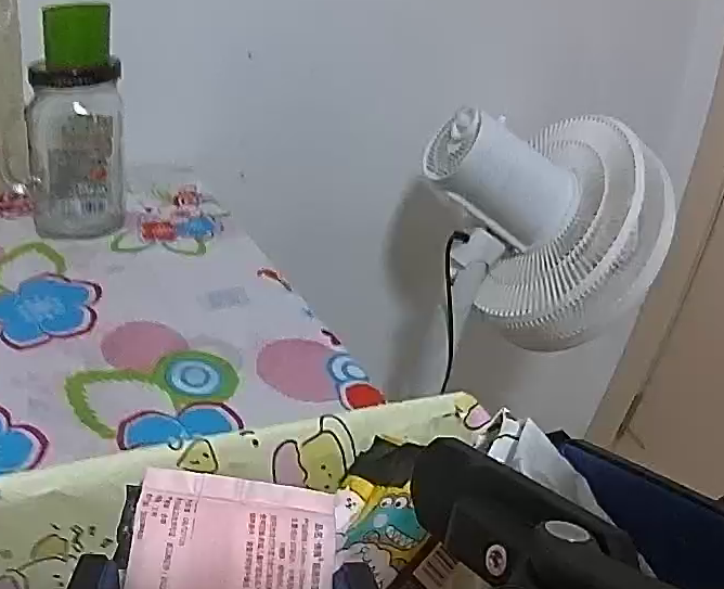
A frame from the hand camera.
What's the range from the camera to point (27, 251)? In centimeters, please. Depth: 47.8 centimeters.
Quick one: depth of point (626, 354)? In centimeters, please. The depth is 126.6 centimeters.
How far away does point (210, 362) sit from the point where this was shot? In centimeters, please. Depth: 39.4 centimeters.
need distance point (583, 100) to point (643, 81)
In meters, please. It comes to 0.145 meters.
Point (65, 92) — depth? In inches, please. Close to 17.5 inches.
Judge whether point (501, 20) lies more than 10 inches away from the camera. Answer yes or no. Yes.
